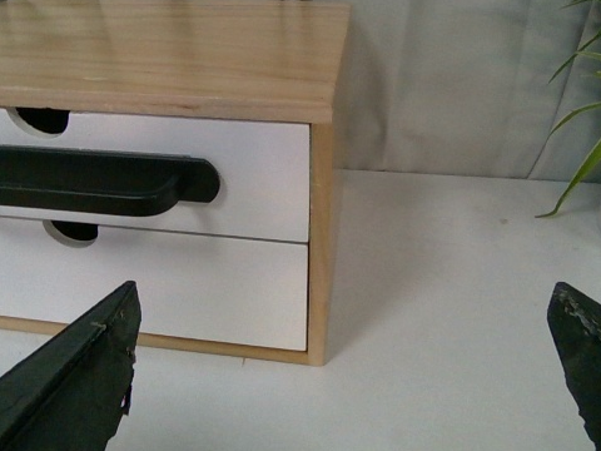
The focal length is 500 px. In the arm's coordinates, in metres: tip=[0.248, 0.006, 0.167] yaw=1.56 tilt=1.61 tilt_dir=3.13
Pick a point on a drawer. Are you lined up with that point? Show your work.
Drawer: pixel (256, 177)
Spot straight below the gripper: below the picture
Offset right in the picture: about -0.031 m
Offset up in the picture: about 0.172 m
Picture right, in the arm's axes = (cos(yaw), sin(yaw)) = (cos(1.56), sin(1.56)) = (0.011, 1.000)
Picture up, in the arm's axes = (-sin(yaw), cos(yaw)) = (-1.000, 0.011)
Move = offset right * picture right + offset up * picture up = -0.031 * (0.011, 1.000) + 0.172 * (-1.000, 0.011) = (-0.172, -0.029) m
Goal = tip + move = (0.248, 0.006) + (-0.172, -0.029) = (0.076, -0.023) m
Length of the move = sqrt((-0.172)^2 + (-0.029)^2) = 0.174 m
Lined up (within 0.02 m)? 0.174 >= 0.02, so no
